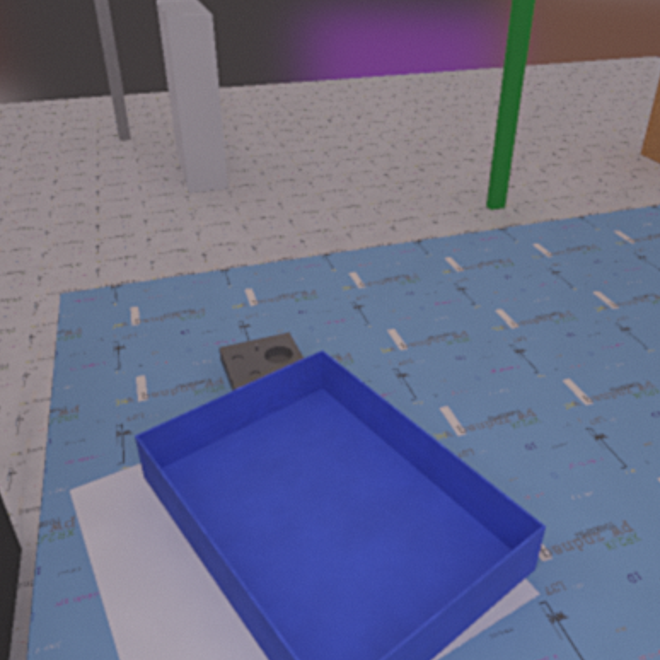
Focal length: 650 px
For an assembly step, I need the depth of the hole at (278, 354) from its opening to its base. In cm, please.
roughly 1.7cm
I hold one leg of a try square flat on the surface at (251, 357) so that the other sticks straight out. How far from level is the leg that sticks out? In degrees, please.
roughly 89 degrees
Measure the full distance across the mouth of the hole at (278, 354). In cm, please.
roughly 4.2cm
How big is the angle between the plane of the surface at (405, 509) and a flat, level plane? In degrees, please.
roughly 0 degrees
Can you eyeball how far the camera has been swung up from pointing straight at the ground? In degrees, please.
roughly 55 degrees
